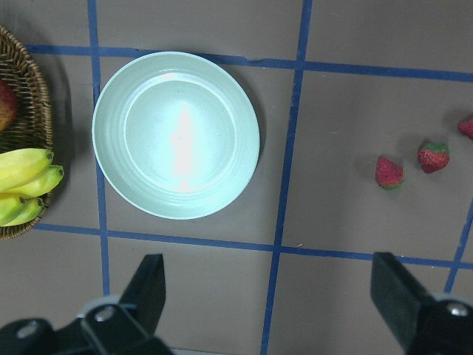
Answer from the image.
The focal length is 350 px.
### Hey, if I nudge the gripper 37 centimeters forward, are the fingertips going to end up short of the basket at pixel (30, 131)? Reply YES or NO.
NO

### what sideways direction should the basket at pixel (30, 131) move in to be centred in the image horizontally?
right

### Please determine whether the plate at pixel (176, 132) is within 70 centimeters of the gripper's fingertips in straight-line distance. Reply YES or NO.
YES

